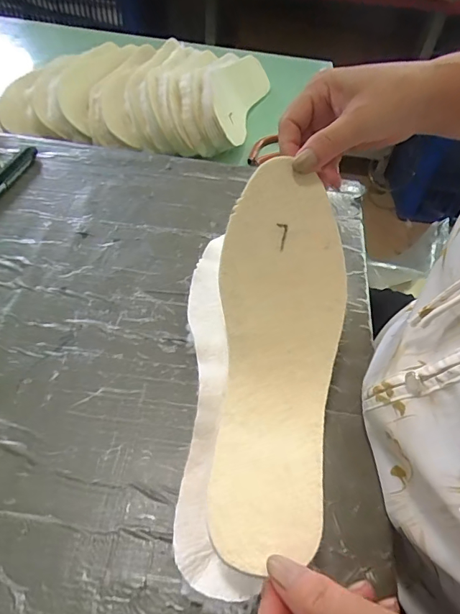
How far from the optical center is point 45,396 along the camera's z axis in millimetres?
324

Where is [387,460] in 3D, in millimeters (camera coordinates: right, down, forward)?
(108, 105, 288)

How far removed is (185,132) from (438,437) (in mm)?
460

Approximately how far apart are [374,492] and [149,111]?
50.8cm

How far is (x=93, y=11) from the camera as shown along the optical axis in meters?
1.43

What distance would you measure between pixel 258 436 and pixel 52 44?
0.95m

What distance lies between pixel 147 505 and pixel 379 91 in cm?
33.3

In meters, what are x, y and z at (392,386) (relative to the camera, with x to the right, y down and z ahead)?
(0.105, 0.051, 0.270)

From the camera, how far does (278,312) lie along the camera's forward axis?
311mm

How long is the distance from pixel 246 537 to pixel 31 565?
0.14 metres

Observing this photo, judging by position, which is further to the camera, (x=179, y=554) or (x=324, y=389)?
(x=324, y=389)

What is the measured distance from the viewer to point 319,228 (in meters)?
0.33

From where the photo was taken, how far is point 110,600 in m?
0.25

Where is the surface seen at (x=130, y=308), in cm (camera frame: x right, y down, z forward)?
(-8.9, 0.1, 37.6)

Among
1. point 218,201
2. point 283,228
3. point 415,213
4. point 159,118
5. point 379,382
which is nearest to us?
point 379,382

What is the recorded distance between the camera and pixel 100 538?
0.27 m

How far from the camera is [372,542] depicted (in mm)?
272

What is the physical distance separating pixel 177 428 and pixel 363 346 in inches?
6.76

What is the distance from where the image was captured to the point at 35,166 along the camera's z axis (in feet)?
1.57

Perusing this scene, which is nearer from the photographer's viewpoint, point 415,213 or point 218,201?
point 218,201

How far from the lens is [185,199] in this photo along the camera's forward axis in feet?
1.52

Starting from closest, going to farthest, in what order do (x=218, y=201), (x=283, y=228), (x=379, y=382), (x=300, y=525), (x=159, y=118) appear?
1. (x=300, y=525)
2. (x=379, y=382)
3. (x=283, y=228)
4. (x=218, y=201)
5. (x=159, y=118)

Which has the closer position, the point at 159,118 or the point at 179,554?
the point at 179,554
